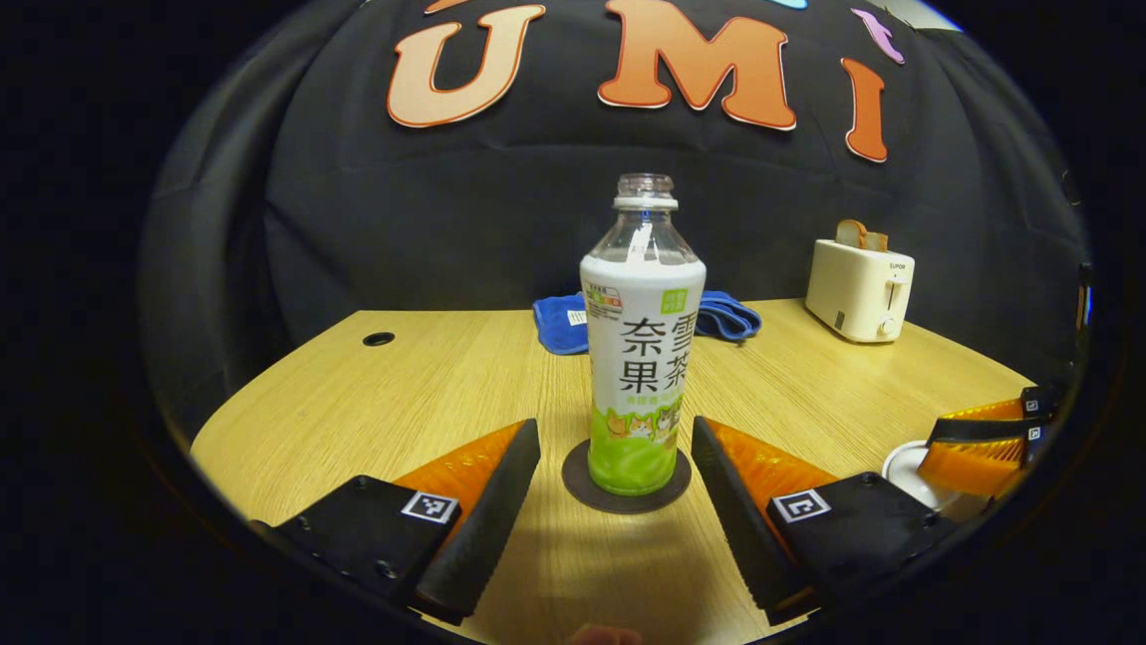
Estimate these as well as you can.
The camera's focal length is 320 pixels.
Compared with the coaster at pixel column 615, row 503, is the toaster further right or left in the photo?
right
For the bottle to reach the toaster, which depth direction relative to the camera is needed: farther or closer?
farther
hey, quick one: if someone slid the toaster over to the coaster at pixel column 615, row 503, would it be getting closer to the camera or farther from it?
closer
Judging by the image, which way, down or up, should the coaster at pixel column 615, row 503 go to reach the bottle?
up
So in this shot, is the toaster right or left of the bottle?
right
From this view, does the bottle appear wider than 3 in? (yes/no)
no
can you tell me if the coaster at pixel column 615, row 503 is down or up from the toaster in the picture?
down
